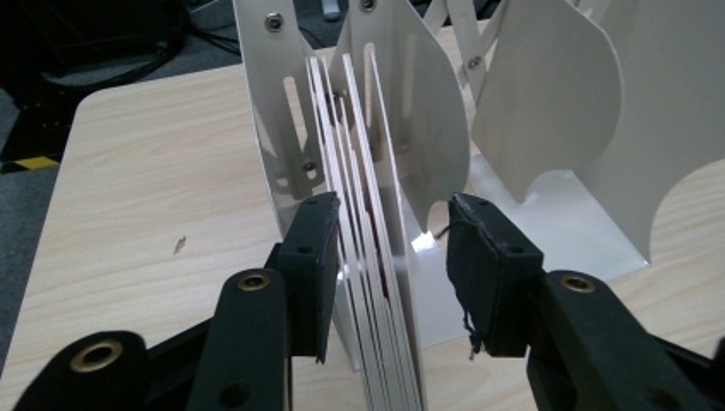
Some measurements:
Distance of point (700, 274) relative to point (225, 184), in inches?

14.3

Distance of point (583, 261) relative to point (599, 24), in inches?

6.3

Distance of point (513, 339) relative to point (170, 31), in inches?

69.4

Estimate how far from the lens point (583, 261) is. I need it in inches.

10.4

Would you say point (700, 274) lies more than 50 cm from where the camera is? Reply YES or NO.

NO

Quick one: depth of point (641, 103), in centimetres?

23.3

